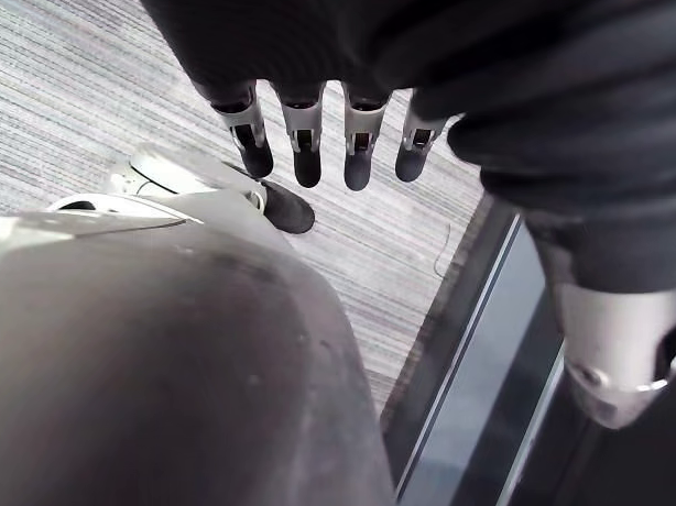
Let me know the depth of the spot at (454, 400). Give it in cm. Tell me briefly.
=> The distance from the camera to the spot at (454, 400) is 52.5 cm.
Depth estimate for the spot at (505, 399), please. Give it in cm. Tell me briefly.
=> In this image, the depth of the spot at (505, 399) is roughly 55.4 cm.
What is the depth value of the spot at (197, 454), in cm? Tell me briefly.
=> From the lens, the spot at (197, 454) is about 6.3 cm away.
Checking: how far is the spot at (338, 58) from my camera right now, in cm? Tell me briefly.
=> From the viewpoint of this photo, the spot at (338, 58) is 7.7 cm away.
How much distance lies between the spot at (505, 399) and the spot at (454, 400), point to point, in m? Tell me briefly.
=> From the spot at (505, 399) to the spot at (454, 400) it is 0.102 m.
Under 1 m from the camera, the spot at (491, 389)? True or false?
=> True.
